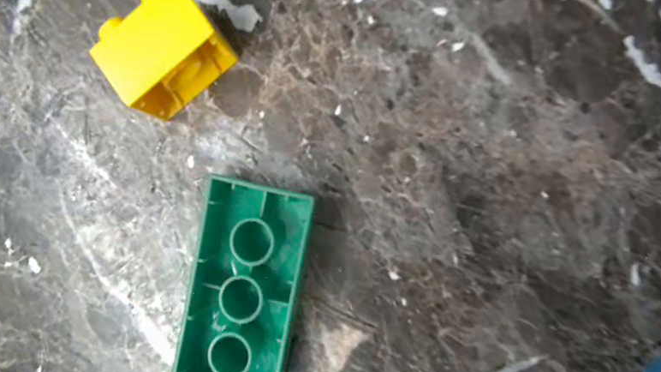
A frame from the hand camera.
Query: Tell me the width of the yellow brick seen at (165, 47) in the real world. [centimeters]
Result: roughly 3.2 cm
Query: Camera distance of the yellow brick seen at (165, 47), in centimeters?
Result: roughly 16.0 cm
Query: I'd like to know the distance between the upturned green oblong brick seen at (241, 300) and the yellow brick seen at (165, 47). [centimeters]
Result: roughly 7.1 cm
